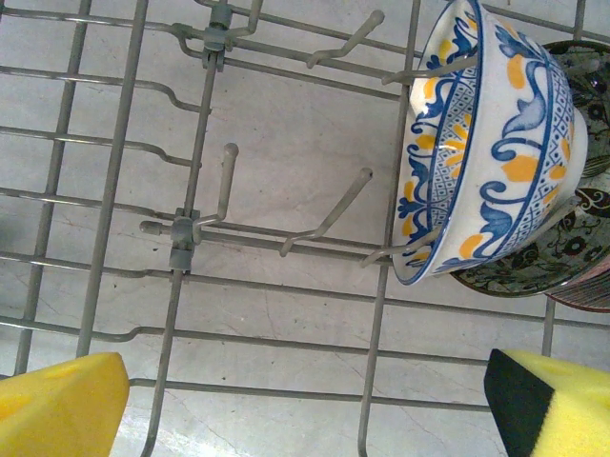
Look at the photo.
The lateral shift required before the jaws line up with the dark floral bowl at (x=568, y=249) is 13.3 cm to the right.
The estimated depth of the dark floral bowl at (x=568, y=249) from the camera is 18.7 cm.
